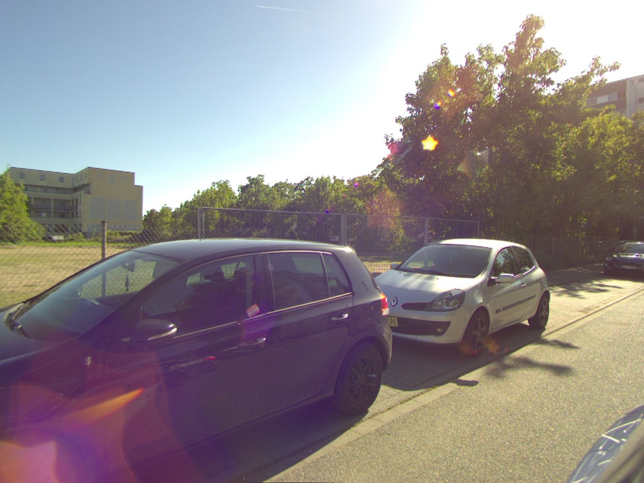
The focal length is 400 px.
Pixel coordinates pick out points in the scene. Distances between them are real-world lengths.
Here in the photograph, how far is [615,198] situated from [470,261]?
76.9 ft

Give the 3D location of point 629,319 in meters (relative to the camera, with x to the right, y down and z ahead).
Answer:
(5.76, 1.42, 7.96)

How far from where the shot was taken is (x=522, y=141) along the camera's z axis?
13.8 meters

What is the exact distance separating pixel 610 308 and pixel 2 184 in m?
92.3

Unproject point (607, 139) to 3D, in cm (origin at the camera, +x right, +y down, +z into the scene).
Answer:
(1475, -510, 2182)

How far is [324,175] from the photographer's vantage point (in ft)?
156

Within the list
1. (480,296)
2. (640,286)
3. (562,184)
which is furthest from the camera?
(562,184)

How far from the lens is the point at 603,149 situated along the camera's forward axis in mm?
21877

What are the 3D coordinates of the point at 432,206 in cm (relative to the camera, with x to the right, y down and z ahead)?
(395, -122, 1463)

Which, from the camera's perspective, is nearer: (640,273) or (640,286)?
(640,286)

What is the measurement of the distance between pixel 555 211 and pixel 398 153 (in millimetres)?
10204

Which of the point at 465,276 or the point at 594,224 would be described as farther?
the point at 594,224

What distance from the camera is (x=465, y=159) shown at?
1408 cm

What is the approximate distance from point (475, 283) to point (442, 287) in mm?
442

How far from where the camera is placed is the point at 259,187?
2538 inches

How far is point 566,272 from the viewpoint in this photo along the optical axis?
1689 centimetres

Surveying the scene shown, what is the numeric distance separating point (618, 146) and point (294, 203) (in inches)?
1423

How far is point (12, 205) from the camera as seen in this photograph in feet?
164

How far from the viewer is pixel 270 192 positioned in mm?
69573

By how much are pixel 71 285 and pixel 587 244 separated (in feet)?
101

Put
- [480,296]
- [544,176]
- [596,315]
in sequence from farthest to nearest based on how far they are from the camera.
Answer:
[544,176]
[596,315]
[480,296]

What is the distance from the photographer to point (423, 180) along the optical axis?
14.3 metres

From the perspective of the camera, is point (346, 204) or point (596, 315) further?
point (346, 204)
